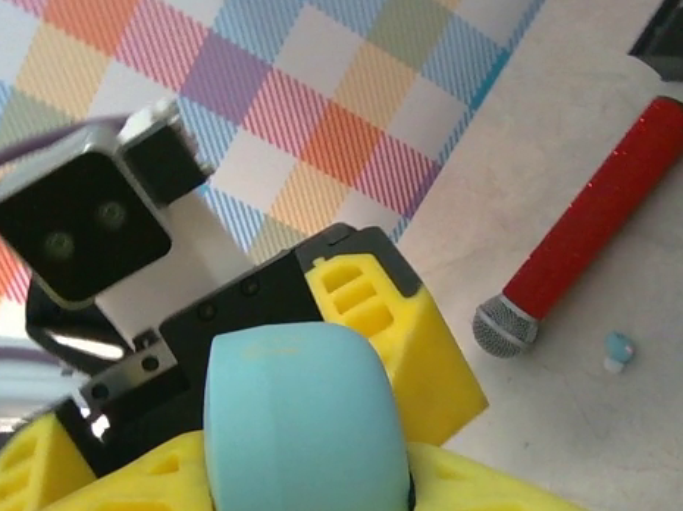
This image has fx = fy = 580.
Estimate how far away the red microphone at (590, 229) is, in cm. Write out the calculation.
Physical span ~ 3.9 cm
Edge pixels: (565, 209), (606, 243)
Span in pixels = sqrt((606 - 565)**2 + (243 - 209)**2) = 53 px
Distance = focal length * physical span / span in pixels = 580 * 3.9 / 53 = 42.7 cm
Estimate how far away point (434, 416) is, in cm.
12.3
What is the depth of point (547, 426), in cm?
42.8
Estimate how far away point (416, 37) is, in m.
0.753
